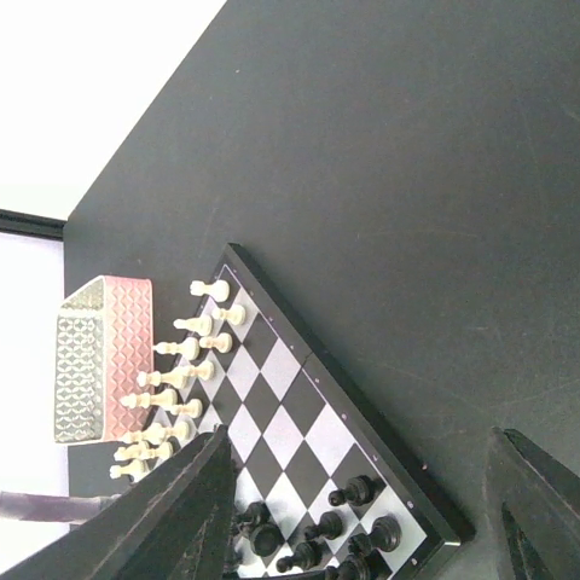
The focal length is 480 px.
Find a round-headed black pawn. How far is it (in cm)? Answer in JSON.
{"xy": [267, 540], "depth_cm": 30.8}
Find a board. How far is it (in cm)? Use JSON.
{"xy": [305, 431], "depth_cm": 30.7}
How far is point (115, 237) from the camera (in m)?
0.619
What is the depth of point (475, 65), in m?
0.264
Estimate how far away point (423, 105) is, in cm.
28.6
